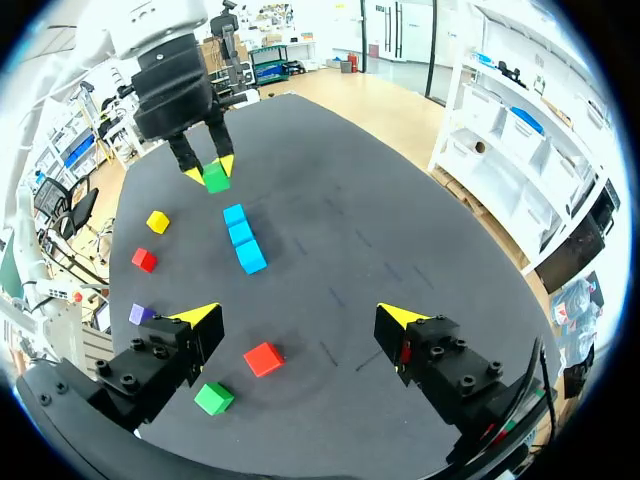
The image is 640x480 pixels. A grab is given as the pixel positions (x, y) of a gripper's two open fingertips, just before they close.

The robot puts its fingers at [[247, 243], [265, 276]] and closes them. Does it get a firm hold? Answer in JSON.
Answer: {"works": true}

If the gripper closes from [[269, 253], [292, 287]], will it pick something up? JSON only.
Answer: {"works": false, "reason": "finger_hits_object"}

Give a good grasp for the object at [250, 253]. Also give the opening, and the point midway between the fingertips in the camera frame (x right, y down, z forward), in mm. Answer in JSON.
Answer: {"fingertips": [[236, 268], [270, 252]], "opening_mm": 52, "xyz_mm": [-73, 38, 285]}

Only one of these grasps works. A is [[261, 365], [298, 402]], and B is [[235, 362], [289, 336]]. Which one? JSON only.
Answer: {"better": "B", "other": "finger_hits_object"}

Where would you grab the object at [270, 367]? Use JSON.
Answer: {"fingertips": [[248, 370], [286, 348]]}

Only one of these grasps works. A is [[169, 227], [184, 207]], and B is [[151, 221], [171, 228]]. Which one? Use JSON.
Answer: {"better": "B", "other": "misses"}

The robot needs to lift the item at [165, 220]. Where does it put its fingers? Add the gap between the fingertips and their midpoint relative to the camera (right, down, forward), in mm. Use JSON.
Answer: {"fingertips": [[153, 235], [167, 215]], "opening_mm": 49, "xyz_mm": [-285, -15, 342]}

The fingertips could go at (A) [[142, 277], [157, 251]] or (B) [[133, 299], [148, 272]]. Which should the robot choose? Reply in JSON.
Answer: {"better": "A", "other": "finger_hits_object"}

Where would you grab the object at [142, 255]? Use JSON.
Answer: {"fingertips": [[141, 274], [154, 251]]}

